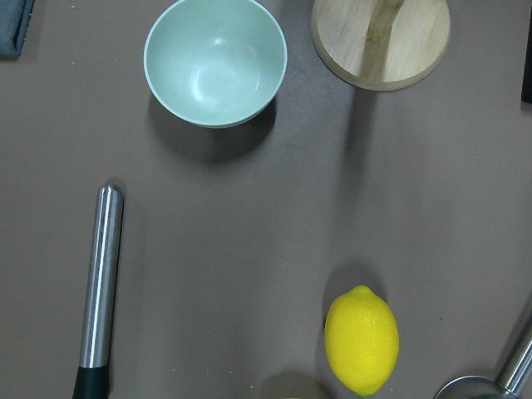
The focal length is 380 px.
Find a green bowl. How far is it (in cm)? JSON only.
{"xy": [217, 56], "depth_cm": 40.9}
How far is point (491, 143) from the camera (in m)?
0.401
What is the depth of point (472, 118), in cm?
40.5
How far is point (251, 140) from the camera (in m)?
0.404
